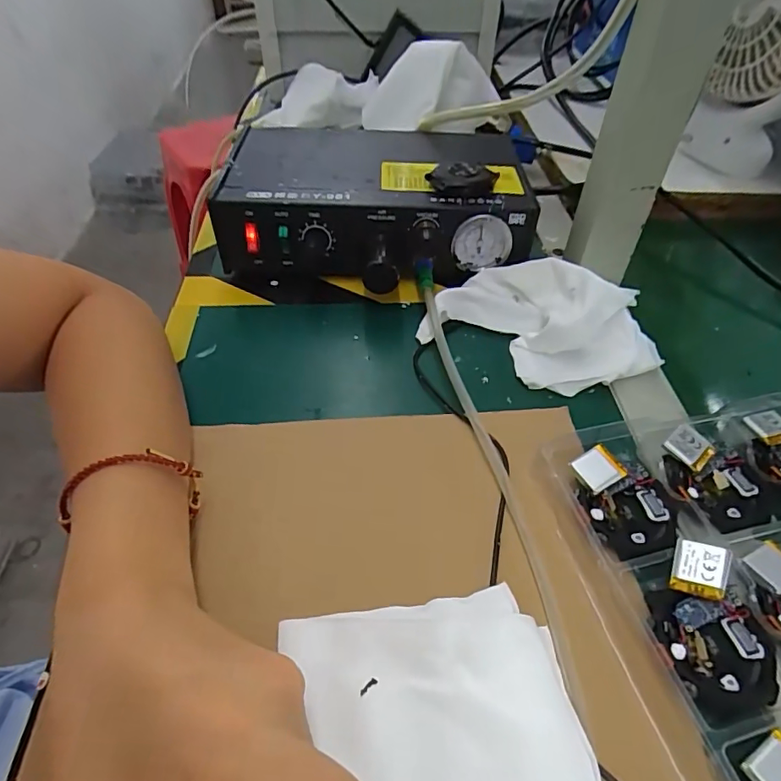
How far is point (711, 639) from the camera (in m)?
0.202
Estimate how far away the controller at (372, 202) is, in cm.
40.4
